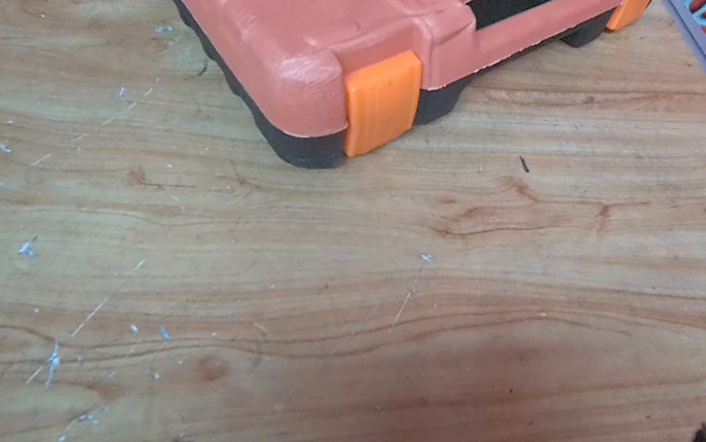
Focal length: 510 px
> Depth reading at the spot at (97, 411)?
about 0.175 metres
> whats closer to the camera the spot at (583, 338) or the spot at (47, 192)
the spot at (583, 338)
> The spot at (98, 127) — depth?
about 0.236 metres
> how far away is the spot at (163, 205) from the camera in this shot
about 0.215 metres
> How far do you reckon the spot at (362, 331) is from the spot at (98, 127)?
about 0.141 metres
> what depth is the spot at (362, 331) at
about 0.188 metres
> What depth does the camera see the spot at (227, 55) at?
about 0.212 metres
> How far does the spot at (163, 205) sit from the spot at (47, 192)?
about 0.042 metres
